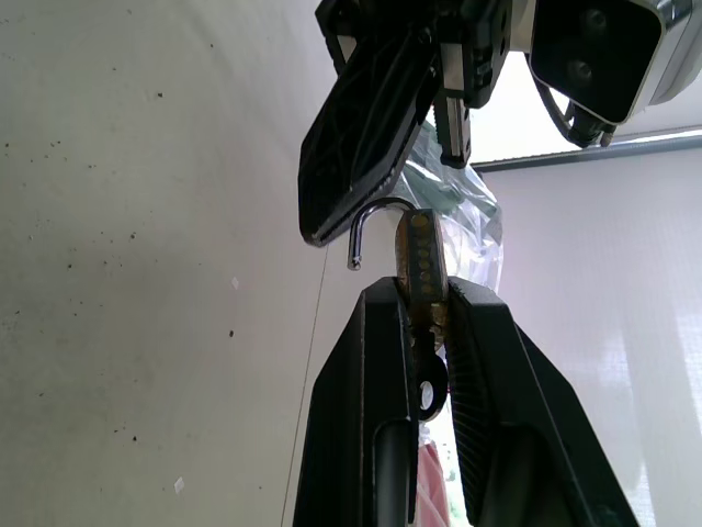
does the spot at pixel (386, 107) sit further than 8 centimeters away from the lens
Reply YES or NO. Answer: YES
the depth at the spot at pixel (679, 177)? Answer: I'd estimate 83.0 centimeters.
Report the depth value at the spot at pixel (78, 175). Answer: I'd say 16.0 centimeters.
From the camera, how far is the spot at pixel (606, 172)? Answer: Roughly 86.7 centimeters from the viewpoint.
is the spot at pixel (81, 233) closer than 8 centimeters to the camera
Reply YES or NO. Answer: NO
